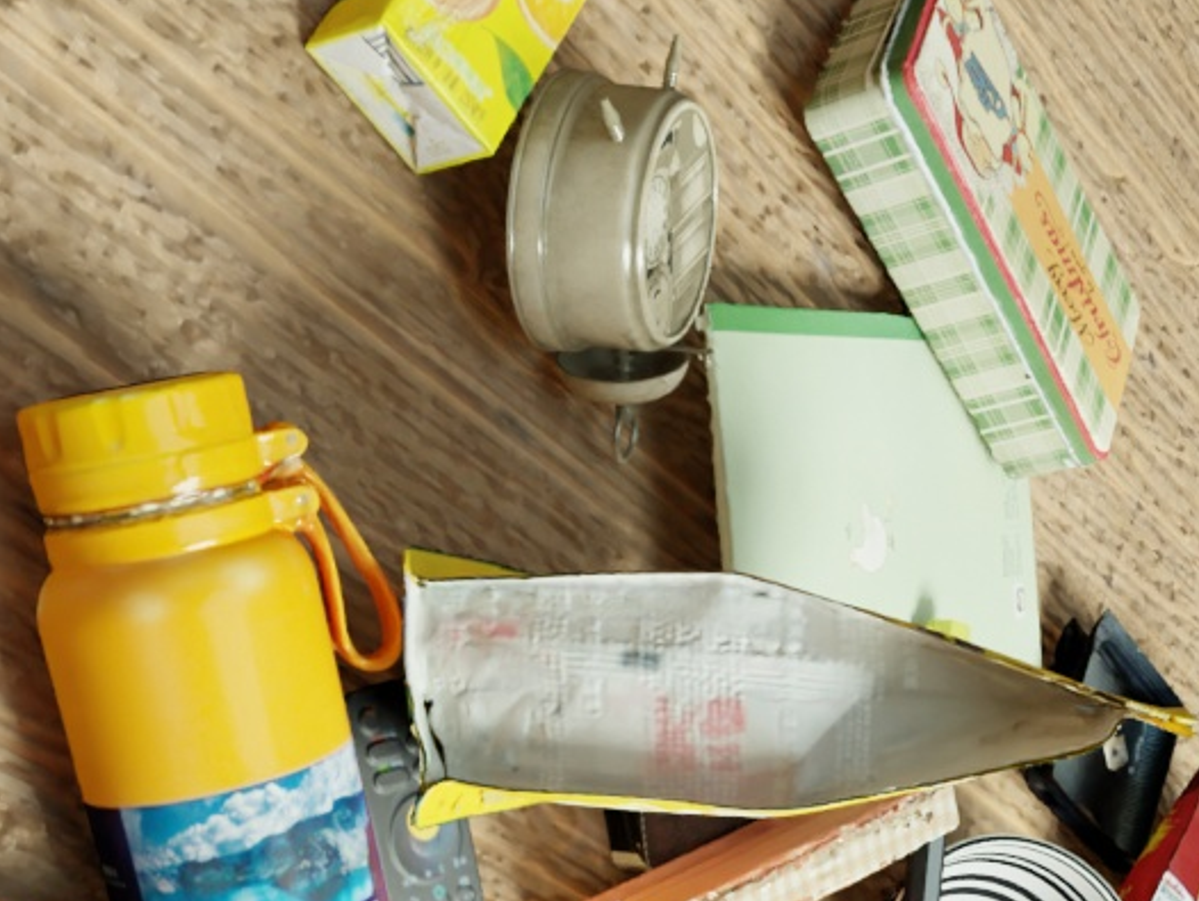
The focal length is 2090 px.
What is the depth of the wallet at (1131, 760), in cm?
98.4
